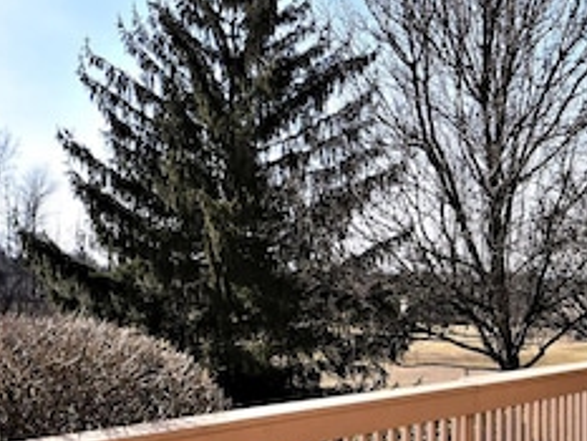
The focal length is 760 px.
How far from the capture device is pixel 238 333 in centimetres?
1134

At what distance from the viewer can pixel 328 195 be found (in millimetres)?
9178

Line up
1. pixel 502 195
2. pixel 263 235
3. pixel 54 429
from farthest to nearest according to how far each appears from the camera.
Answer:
pixel 263 235 > pixel 502 195 > pixel 54 429

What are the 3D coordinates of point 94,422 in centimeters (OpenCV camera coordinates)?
(-107, 108, 394)

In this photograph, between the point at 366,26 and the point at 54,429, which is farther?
the point at 366,26

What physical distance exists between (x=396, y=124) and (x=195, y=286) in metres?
5.91

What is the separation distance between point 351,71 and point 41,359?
4940mm

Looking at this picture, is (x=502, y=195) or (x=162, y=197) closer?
(x=502, y=195)

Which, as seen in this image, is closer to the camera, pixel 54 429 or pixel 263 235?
pixel 54 429

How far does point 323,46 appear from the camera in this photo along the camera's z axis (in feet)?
38.2

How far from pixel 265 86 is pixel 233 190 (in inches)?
61.6

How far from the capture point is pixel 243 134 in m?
11.2

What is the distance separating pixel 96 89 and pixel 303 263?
474 centimetres

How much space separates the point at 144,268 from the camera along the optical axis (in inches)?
461

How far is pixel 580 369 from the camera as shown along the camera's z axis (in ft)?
16.1

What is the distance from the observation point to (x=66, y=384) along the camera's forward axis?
395 cm

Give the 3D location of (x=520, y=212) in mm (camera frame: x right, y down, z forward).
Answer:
(1878, -44, 6515)

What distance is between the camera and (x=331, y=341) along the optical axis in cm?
1091

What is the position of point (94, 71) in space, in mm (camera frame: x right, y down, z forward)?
(-3185, -2333, 12186)

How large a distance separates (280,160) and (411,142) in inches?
193

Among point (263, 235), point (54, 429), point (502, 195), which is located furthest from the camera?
point (263, 235)

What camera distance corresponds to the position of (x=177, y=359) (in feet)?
17.2

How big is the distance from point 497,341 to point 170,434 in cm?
485
